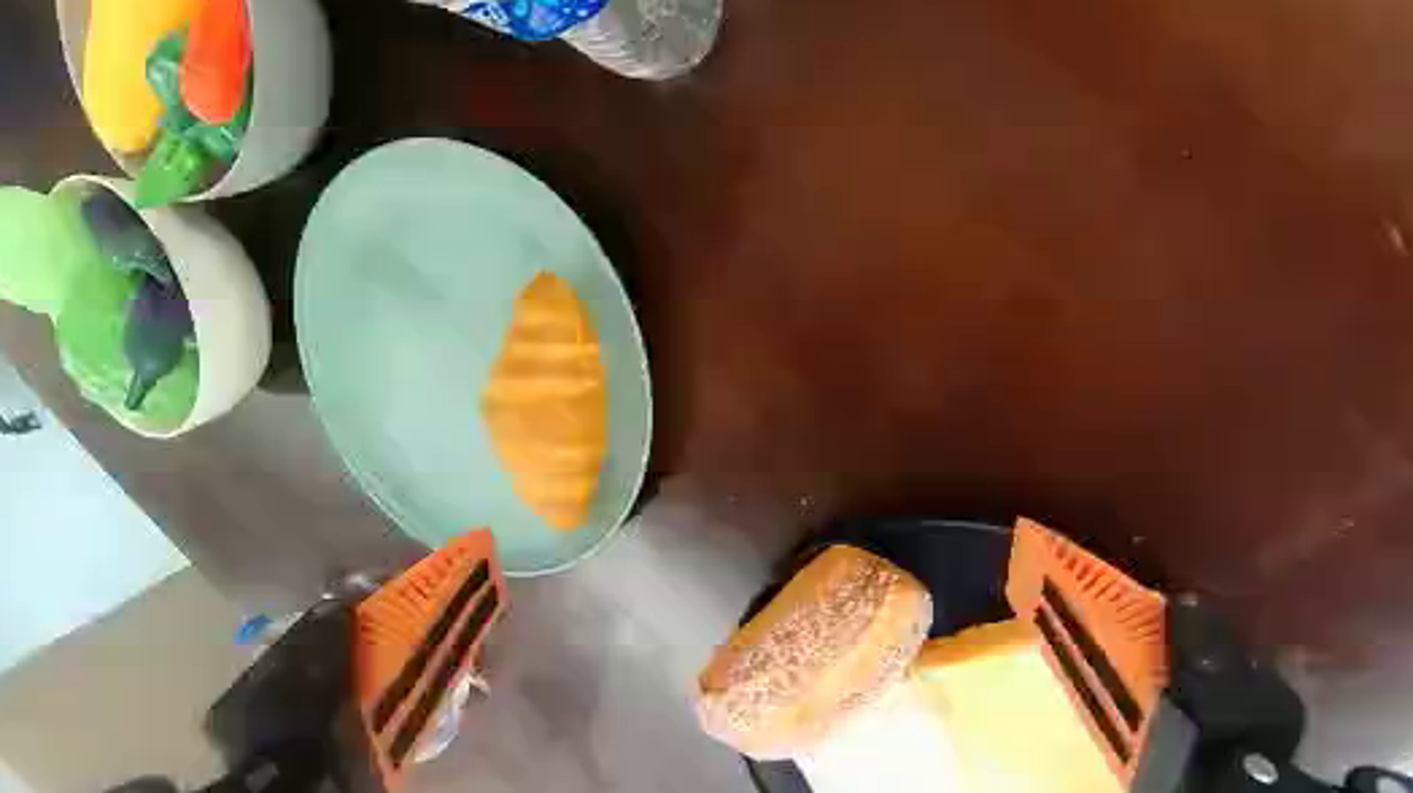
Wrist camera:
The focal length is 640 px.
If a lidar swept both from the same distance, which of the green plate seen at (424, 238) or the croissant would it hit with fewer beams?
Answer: The croissant.
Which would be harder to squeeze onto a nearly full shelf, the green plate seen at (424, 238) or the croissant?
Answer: The green plate.
